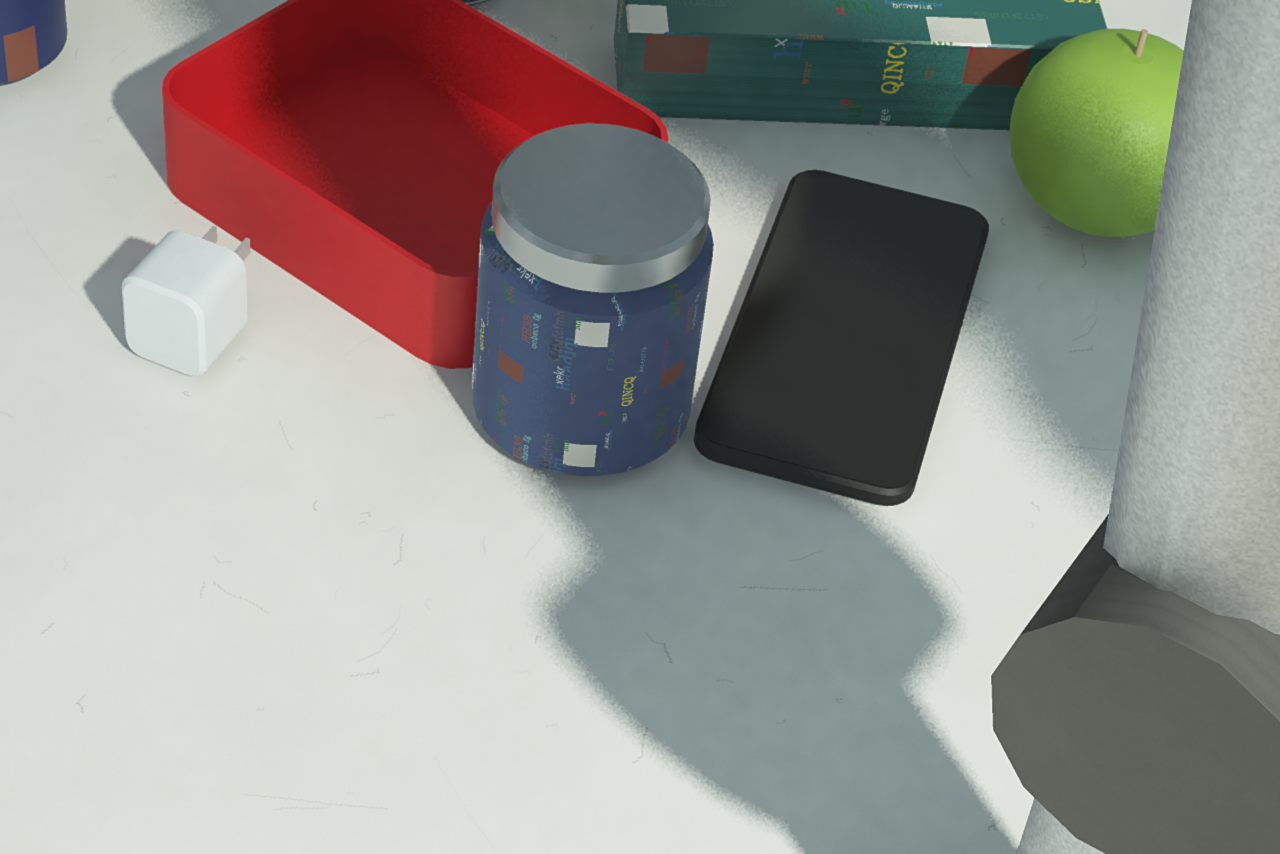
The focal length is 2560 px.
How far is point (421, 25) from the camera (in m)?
0.959
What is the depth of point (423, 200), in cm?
91.8
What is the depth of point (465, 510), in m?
0.817
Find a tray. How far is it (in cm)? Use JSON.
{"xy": [373, 148], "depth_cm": 93.6}
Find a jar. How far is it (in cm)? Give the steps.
Position in the image: (591, 299)
Edge pixels: (568, 473), (611, 125)
Apparent size = √((611 - 568)² + (473 - 125)²) = 351 px
True size ≈ 11.2 cm
Depth = focal length · true size / apparent size = 2560 · 11.2 / 351 = 81.7 cm
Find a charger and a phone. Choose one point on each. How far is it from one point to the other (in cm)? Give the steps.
Charger: at (186, 301), depth ≈ 82.4 cm
Phone: at (845, 338), depth ≈ 87.8 cm
Gap in the image plane ≈ 21.7 cm
Depth gap = 87.8 - 82.4 = 5.4 cm
Total distance = √(gap in the image plane² + depth gap²) = √(21.7² + 5.4²) = 22.4 cm
